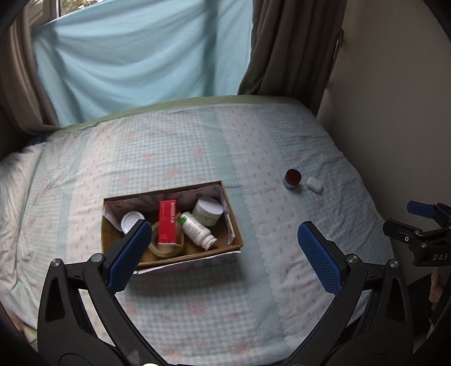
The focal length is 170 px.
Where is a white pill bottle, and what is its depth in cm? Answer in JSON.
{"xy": [197, 229], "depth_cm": 39.4}
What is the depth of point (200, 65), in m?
0.84
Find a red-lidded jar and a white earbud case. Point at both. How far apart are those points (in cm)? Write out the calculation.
Red-lidded jar: pixel (292, 178), depth ≈ 51.4 cm
White earbud case: pixel (314, 183), depth ≈ 52.8 cm
Offset across the image ≈ 9.3 cm
Depth offset = 52.8 − 51.4 = 1.4 cm
Distance = √(offset across the image² + depth offset²) = √(9.3² + 1.4²) = 9.4 cm
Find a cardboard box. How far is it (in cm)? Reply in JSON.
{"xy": [234, 239], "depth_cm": 36.6}
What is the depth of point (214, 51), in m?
0.79
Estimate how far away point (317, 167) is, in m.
0.58
